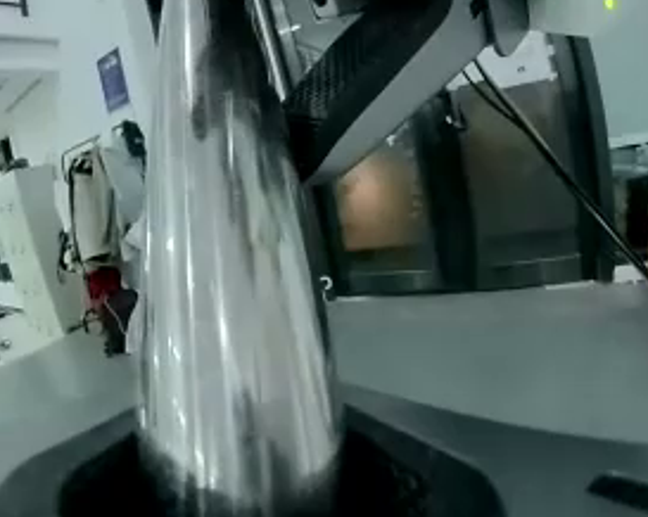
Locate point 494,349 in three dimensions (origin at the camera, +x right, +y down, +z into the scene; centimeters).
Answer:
(83.5, 45.0, 174.9)

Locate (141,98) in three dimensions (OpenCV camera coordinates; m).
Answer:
(-1.315, -1.177, 2.237)

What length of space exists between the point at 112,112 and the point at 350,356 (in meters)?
2.482

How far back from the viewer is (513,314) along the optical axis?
200.3 centimetres

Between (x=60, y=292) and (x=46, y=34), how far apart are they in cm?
250.4

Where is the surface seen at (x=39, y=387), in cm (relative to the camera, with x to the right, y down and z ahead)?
(-190.5, 98.4, 197.2)

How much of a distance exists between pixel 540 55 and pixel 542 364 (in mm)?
1531

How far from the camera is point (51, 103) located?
256.9 cm

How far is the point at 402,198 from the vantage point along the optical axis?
2294mm

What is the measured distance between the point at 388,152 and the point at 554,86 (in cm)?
101.7

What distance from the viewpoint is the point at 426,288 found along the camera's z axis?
2465 mm

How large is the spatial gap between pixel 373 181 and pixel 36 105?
335.8 cm

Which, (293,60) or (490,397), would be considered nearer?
(490,397)

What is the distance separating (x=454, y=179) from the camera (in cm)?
214.8

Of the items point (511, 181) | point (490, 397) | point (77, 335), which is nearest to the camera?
point (490, 397)

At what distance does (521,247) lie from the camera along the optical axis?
217.3 centimetres

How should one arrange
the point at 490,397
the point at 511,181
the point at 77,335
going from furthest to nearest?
the point at 77,335 → the point at 511,181 → the point at 490,397

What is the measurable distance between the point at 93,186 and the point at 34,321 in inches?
89.50

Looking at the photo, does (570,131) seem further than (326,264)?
No

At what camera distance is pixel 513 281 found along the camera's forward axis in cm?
225.6

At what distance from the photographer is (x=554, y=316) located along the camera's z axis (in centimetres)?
187.1

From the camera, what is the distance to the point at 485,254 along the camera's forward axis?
2.261 metres

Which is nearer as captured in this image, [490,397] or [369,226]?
[490,397]
